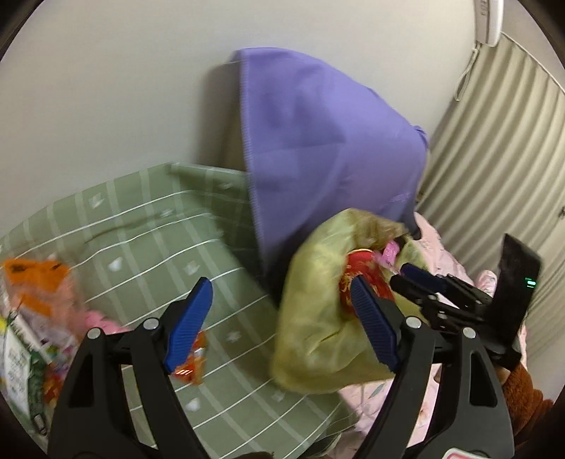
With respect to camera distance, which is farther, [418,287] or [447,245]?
[447,245]

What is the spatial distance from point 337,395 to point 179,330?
0.282m

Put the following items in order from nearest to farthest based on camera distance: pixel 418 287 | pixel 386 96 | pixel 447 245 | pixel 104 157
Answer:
pixel 418 287 → pixel 104 157 → pixel 386 96 → pixel 447 245

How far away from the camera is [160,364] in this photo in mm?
52

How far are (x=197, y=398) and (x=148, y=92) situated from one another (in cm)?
35.8

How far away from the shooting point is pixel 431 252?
1.045 meters

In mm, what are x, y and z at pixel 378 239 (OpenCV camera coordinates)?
(138, 19, 282)

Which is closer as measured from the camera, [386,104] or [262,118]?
[262,118]

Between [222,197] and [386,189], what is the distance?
1.487 feet

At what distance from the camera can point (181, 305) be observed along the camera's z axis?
0.086m

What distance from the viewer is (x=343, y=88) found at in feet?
0.964

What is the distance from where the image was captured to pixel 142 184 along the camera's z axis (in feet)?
0.768

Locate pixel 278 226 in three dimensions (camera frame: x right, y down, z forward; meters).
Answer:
(-0.002, 0.000, 0.298)

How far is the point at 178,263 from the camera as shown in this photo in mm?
251

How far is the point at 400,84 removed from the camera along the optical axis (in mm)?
514

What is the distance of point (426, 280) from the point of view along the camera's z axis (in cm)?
19.7

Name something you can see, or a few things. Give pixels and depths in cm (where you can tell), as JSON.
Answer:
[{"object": "green blanket", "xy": [141, 226], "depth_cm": 24.9}, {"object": "blurred packets", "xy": [38, 300]}, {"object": "small orange wrapper", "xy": [190, 363]}]

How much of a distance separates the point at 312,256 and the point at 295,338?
8.5 centimetres
